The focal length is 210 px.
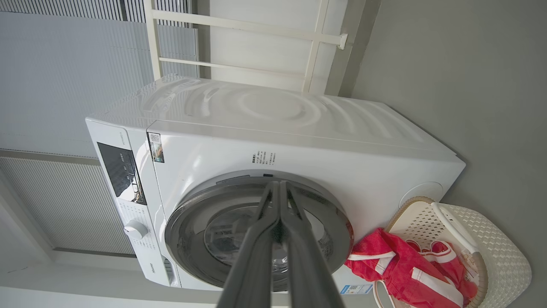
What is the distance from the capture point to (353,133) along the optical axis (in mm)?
532

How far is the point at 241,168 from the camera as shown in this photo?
1.525 feet

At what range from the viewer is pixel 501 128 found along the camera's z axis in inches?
16.47

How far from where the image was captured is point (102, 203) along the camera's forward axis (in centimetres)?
171.1

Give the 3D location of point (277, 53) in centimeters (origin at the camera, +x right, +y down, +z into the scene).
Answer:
(3.6, -72.1, 127.5)

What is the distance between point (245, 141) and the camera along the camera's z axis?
43.3cm

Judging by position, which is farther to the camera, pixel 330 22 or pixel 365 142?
pixel 330 22

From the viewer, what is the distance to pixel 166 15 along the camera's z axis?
0.992m

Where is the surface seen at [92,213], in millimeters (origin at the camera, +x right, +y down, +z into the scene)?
(-1520, 357, 1732)

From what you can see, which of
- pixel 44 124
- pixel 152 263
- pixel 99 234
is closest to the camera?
pixel 152 263

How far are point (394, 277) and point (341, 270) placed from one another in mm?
189

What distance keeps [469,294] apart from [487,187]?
230 millimetres

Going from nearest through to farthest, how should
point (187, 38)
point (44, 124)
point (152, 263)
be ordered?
point (152, 263), point (187, 38), point (44, 124)

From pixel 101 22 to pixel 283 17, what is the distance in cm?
101.9

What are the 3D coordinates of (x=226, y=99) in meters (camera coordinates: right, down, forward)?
(-0.147, -0.232, 0.671)

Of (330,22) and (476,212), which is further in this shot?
(330,22)

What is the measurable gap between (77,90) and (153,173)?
1383 millimetres

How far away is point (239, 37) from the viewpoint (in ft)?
4.021

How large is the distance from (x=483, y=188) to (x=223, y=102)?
2.245ft

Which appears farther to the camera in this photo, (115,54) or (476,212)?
(115,54)

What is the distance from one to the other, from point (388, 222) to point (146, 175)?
0.616 meters

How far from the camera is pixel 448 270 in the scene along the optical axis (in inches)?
17.57

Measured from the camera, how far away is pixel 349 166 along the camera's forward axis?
0.463m
